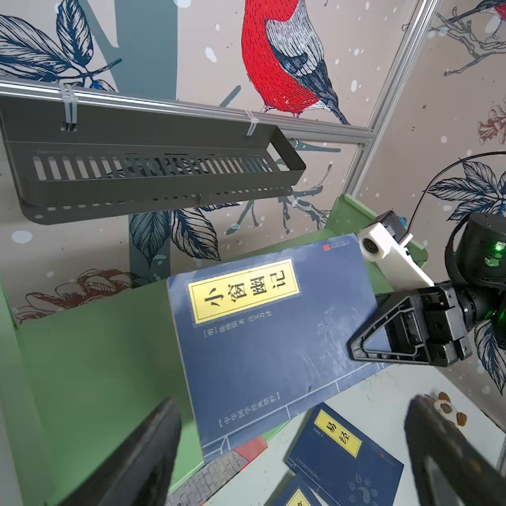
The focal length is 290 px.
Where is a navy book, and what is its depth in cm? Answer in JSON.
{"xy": [269, 313], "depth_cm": 23.9}
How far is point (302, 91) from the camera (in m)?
0.634
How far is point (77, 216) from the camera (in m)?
0.333
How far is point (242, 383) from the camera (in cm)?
21.7
